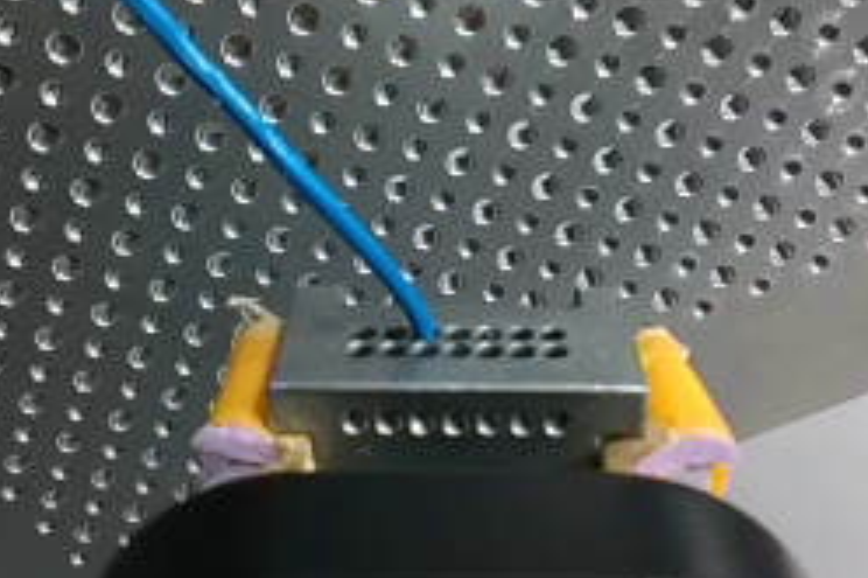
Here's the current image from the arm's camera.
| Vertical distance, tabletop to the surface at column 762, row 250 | 0.000m |
